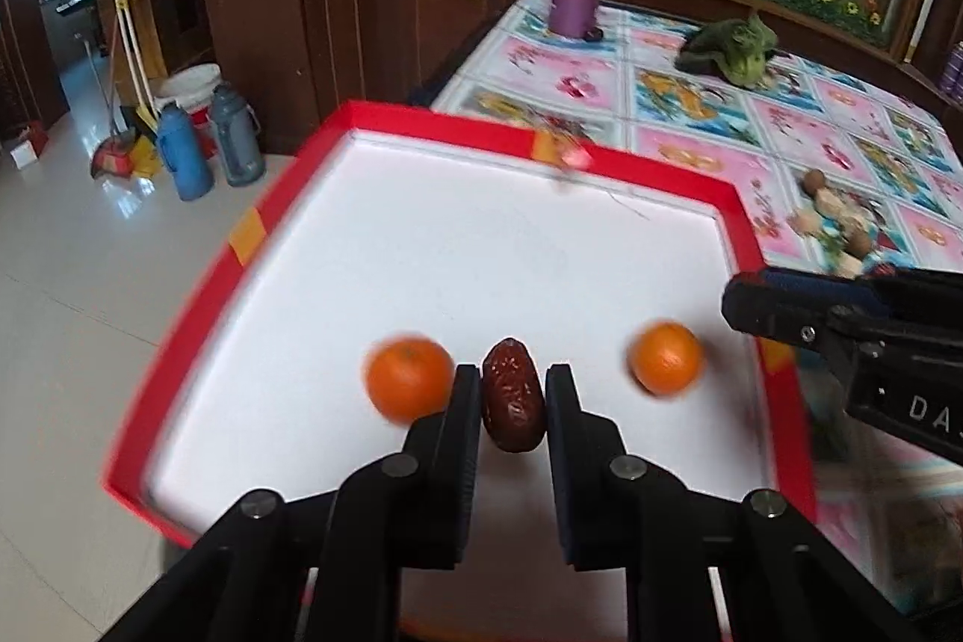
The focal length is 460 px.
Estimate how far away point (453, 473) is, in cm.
7.6
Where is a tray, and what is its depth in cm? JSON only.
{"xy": [230, 250], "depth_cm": 18.1}
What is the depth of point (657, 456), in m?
0.168
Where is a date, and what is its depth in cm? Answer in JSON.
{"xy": [512, 404], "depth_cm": 11.2}
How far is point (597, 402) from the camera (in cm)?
18.3
